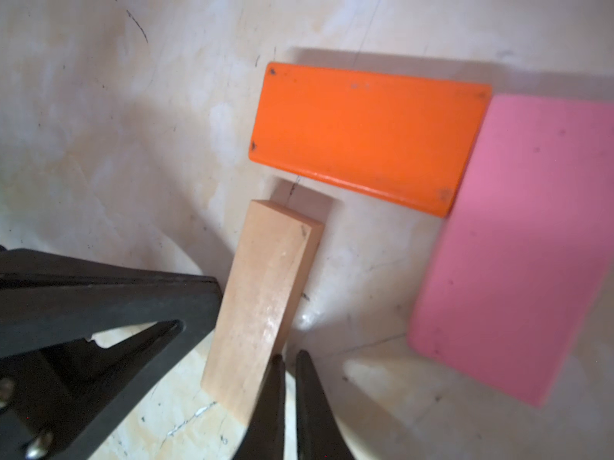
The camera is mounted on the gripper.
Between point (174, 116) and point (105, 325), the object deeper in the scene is point (174, 116).
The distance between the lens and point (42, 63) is 6.0 in.
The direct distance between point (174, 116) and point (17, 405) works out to 4.3 in.
